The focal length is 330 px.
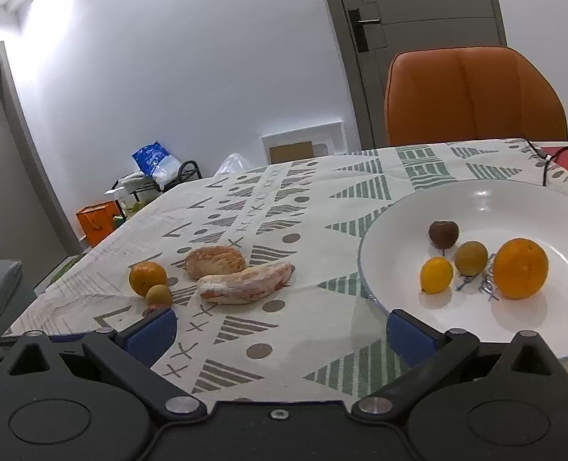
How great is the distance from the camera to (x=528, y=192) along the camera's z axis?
9.10 inches

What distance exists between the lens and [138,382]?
0.200 feet

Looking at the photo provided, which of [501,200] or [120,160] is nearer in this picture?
[501,200]

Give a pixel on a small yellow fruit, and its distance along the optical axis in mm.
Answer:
[437,276], 205 mm

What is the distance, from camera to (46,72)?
1.870 meters

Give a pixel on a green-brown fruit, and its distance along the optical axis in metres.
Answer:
(471,258), 0.206 metres

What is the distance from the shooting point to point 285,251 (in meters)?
0.319

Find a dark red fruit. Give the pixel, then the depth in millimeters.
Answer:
[443,234], 242 millimeters

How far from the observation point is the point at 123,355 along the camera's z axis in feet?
0.233

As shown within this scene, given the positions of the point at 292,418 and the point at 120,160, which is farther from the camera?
the point at 120,160

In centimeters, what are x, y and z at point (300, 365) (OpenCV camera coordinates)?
(1.0, 8.6, 19.7)

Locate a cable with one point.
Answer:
(552,157)

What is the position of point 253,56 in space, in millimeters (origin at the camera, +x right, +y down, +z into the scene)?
(-158, -924, 1570)

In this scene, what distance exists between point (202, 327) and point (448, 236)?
0.211 metres

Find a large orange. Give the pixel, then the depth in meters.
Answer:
[520,267], 0.169 meters

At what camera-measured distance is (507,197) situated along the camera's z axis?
0.799ft

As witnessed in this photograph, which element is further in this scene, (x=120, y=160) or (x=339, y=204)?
(x=120, y=160)

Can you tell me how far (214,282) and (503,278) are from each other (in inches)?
8.91

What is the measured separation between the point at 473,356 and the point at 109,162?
2.525m

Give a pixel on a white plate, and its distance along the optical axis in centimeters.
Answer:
[486, 201], 25.4 centimeters

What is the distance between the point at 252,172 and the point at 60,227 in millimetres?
2553

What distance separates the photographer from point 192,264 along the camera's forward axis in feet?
1.059

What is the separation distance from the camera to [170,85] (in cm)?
175.9
